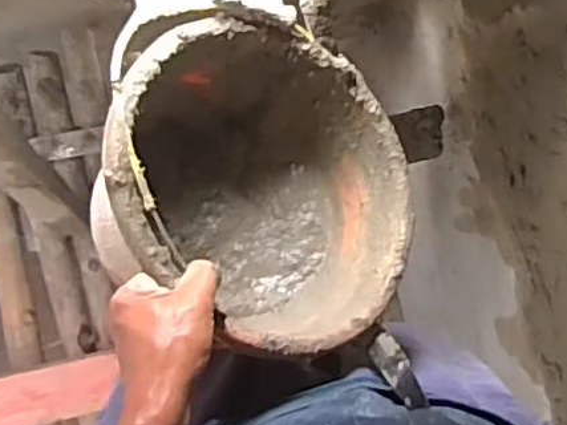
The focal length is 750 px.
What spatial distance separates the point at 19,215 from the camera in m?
1.293

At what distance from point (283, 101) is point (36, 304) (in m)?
0.805

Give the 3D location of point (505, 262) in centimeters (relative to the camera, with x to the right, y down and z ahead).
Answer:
(39.9, 8.8, 132.9)

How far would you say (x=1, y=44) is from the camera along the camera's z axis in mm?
1421

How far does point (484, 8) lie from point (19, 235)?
0.863 metres

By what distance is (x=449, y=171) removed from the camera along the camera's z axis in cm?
151.3

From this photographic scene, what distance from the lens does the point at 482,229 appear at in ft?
4.596

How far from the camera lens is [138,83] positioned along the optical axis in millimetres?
554

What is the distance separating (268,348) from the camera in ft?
1.868

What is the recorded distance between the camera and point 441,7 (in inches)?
53.09

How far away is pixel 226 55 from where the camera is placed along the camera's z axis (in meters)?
0.629

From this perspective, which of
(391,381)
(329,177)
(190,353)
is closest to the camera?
(190,353)

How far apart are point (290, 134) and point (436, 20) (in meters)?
0.778

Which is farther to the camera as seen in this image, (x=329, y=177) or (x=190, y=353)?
(x=329, y=177)

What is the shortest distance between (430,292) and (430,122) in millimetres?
656

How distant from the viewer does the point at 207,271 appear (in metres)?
0.535

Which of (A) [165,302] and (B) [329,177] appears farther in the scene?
(B) [329,177]

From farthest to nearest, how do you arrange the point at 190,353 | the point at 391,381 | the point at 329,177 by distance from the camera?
1. the point at 329,177
2. the point at 391,381
3. the point at 190,353

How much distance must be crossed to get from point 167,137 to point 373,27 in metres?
1.258

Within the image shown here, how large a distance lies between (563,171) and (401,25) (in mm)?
699

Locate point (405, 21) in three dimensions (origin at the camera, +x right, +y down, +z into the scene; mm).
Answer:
(269, -420, 1599)

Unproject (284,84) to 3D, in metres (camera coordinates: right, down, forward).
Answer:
(0.002, -0.117, 0.668)
